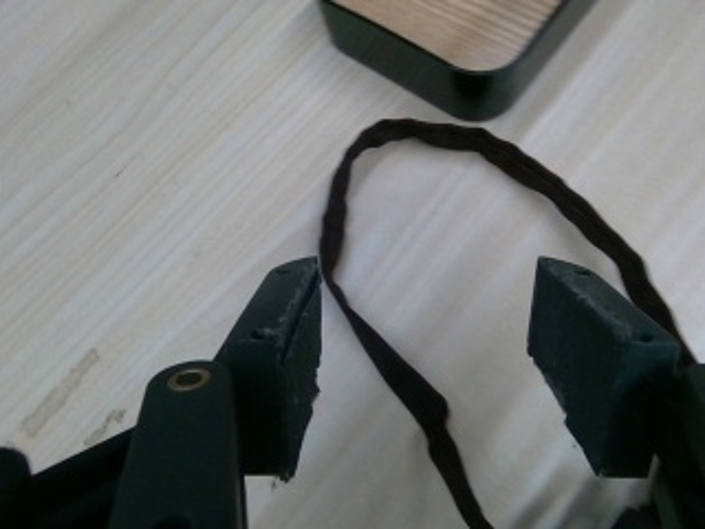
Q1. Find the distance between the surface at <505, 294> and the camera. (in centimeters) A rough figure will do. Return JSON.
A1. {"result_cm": 17}

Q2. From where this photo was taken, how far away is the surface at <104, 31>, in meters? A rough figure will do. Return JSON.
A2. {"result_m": 0.25}

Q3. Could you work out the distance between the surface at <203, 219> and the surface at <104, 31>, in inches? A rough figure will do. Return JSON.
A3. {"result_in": 5}

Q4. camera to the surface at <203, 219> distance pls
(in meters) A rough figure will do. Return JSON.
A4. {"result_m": 0.20}

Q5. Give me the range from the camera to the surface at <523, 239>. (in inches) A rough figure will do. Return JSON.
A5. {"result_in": 7}

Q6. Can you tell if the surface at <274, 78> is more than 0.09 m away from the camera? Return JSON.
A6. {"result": true}

